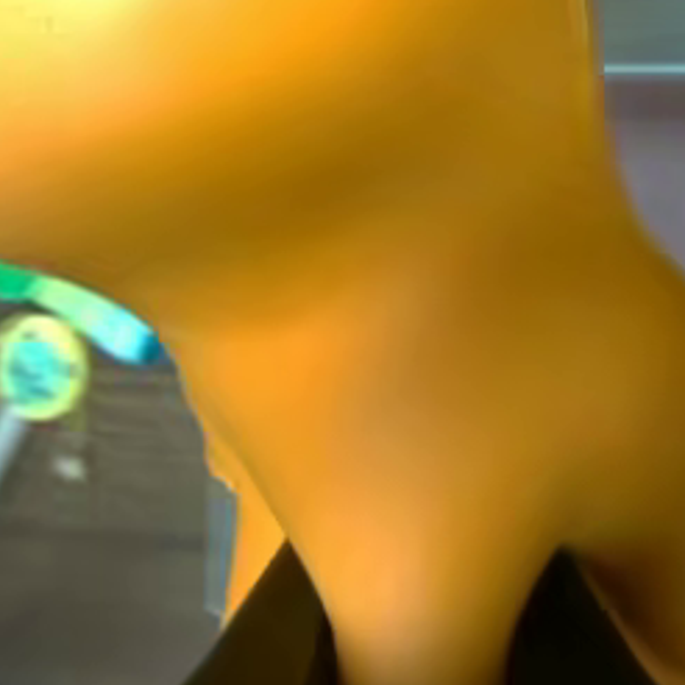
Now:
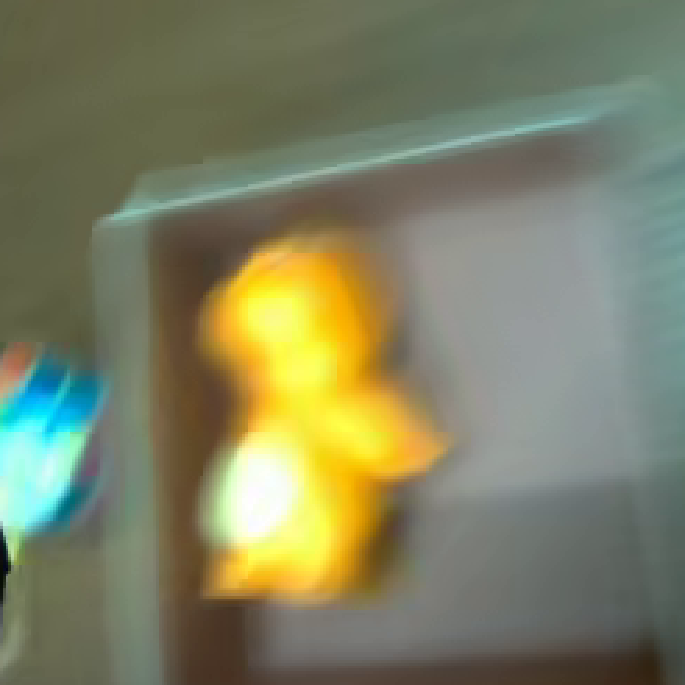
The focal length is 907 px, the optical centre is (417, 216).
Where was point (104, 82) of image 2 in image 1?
out of view
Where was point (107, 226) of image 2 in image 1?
hidden
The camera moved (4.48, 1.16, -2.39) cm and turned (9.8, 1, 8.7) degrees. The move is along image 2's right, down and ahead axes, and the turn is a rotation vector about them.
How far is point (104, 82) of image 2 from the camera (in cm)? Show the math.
In image 1: out of view, so can't triangulate
Estimated depth ≈ 47.4 cm
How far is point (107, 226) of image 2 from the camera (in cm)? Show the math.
In image 1: hidden, so can't triangulate
Estimated depth ≈ 45.7 cm
